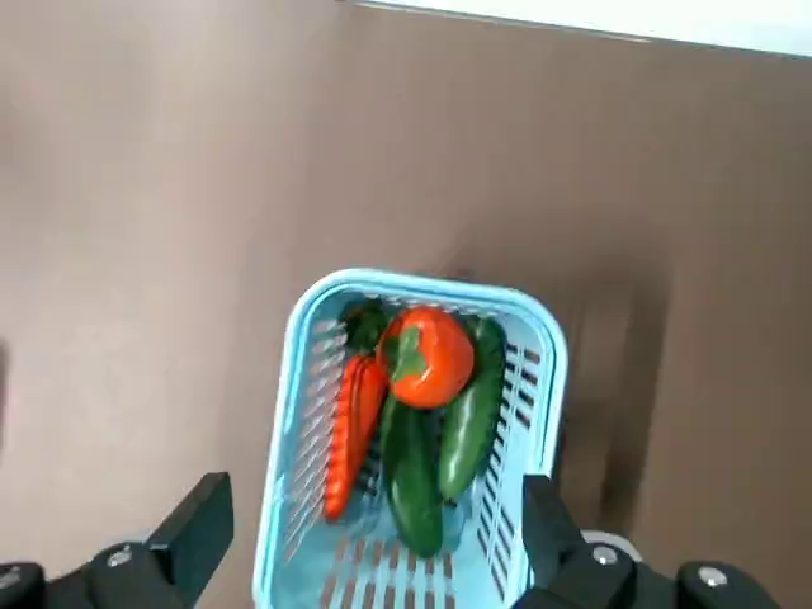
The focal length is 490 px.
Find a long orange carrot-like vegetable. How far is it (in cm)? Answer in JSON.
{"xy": [349, 432], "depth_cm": 46.6}
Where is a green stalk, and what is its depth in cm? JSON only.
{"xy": [406, 354], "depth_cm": 42.5}
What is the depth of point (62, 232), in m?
0.504
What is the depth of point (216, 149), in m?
0.498
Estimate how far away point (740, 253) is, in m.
0.488
